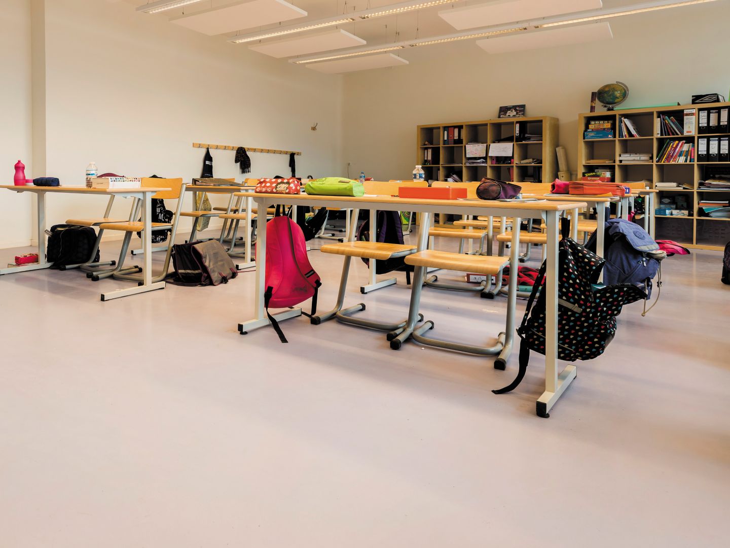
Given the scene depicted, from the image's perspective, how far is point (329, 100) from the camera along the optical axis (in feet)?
33.6

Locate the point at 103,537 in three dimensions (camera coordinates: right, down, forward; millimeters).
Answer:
(-560, 565, 1208)

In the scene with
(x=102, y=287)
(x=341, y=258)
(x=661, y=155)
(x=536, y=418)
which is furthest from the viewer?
(x=661, y=155)

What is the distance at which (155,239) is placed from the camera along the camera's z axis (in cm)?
660

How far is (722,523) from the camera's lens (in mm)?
1220

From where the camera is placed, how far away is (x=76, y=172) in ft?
21.0

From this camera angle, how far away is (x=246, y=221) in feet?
16.6

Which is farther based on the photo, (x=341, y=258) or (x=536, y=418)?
(x=341, y=258)

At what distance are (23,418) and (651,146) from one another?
7427 mm

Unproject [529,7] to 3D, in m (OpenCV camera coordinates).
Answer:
(1.55, -2.50, 5.10)

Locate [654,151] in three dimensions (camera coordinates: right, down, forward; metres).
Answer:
(3.61, -1.53, 6.70)

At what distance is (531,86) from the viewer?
8100 mm

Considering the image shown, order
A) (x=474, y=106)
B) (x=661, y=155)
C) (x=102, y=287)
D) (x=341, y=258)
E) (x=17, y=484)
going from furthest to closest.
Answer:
1. (x=474, y=106)
2. (x=661, y=155)
3. (x=341, y=258)
4. (x=102, y=287)
5. (x=17, y=484)

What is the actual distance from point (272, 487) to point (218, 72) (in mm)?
7779

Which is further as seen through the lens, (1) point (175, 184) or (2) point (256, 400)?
(1) point (175, 184)

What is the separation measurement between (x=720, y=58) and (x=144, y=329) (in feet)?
23.8

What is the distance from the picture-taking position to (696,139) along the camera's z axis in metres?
6.45

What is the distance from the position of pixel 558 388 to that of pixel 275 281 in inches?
60.3

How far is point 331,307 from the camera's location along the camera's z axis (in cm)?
341

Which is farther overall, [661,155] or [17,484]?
[661,155]

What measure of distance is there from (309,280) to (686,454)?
1903 millimetres

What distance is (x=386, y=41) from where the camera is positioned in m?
8.60

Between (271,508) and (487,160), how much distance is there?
763cm
